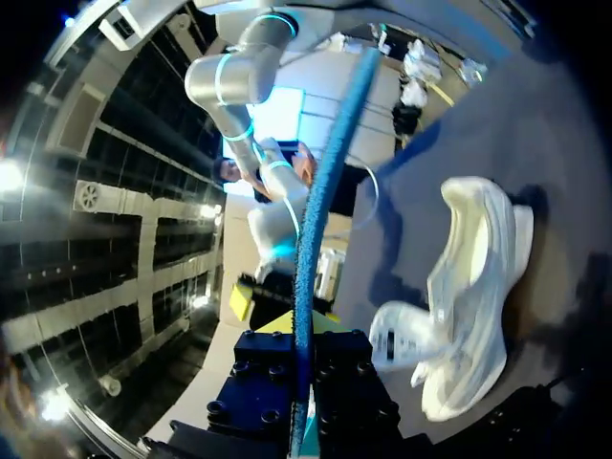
[request] Give me the range from the camera to the point at (260, 225).
[reply] 1.3 feet
[request] Where along the depth axis is the point at (210, 324), counting from the camera?
[reply] 18.9 feet
[request] Find the depth of the point at (177, 118).
[reply] 11.7 feet
[request] Would you say the point at (249, 94) or the point at (199, 388) is farther from the camera?
[reply] the point at (199, 388)
[request] depth of the point at (176, 258)
[reply] 15.3 feet
[request] The point at (171, 280) is how far from the camera?
[reply] 14.7 feet
